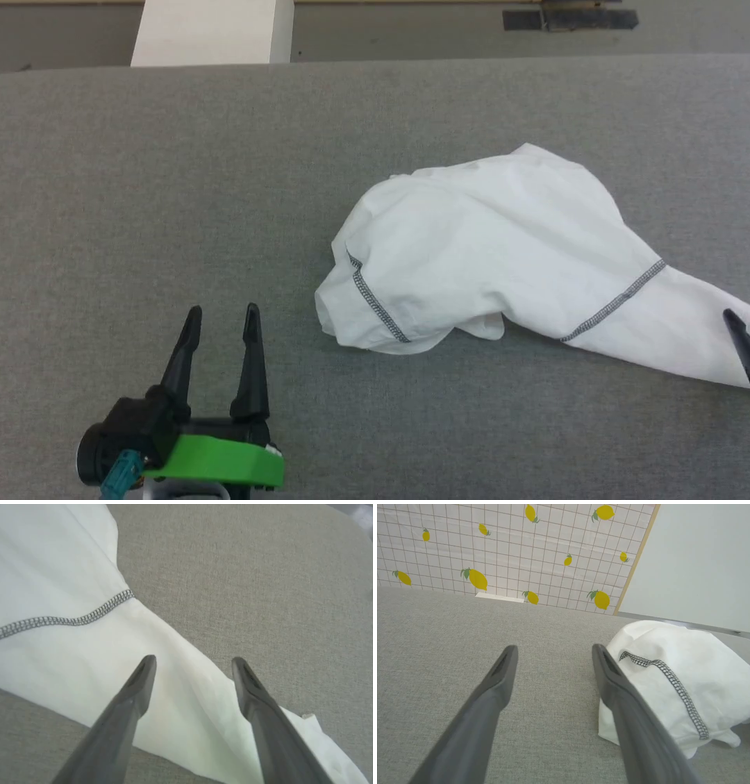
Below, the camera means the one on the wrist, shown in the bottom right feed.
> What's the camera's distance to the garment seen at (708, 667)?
approximately 18.1 cm
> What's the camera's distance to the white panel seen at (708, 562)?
approximately 103.5 cm
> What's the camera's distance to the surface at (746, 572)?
approximately 108.6 cm
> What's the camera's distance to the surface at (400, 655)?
approximately 20.9 cm
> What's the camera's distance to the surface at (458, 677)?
approximately 20.5 cm
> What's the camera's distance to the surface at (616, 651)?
approximately 23.5 cm
